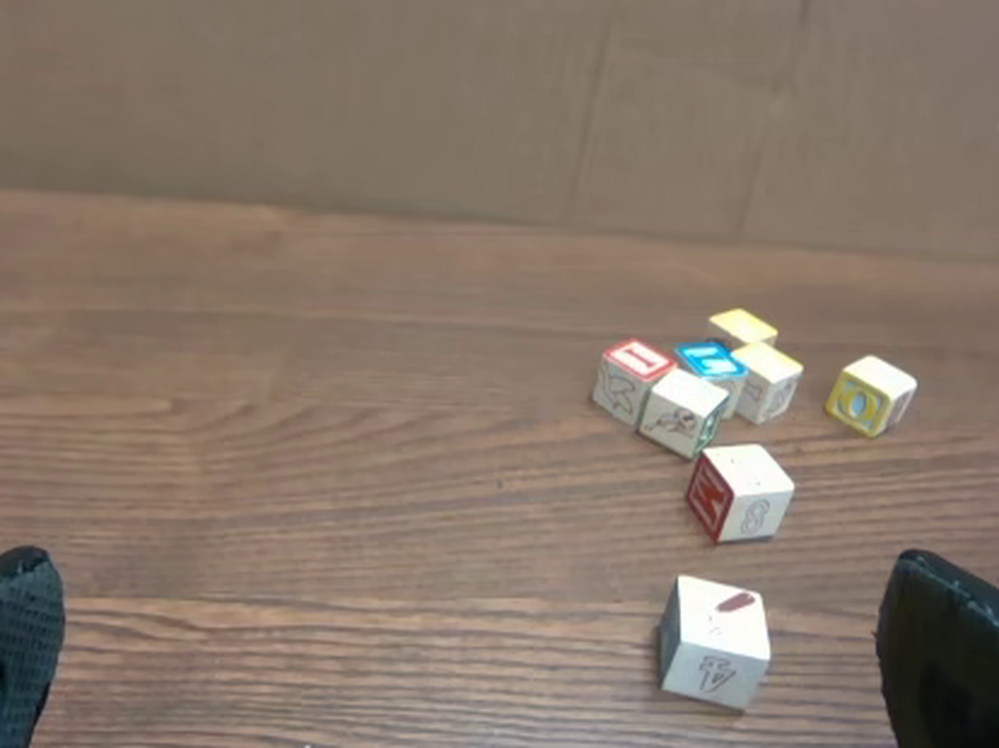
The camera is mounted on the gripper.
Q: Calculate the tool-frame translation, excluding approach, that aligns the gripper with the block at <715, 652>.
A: Right: 0.087 metres, down: 0.146 metres.
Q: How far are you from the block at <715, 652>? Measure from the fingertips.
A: Roughly 0.205 metres.
